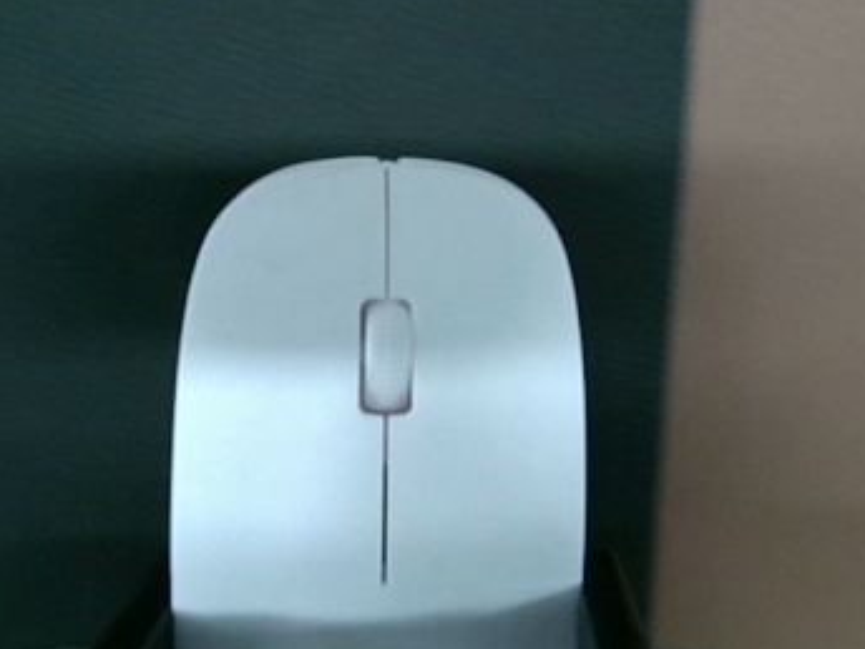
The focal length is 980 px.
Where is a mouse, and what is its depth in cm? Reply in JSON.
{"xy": [378, 476], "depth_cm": 13.3}
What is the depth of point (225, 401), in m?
0.132
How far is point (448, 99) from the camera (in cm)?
16.3
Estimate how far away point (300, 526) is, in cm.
13.2
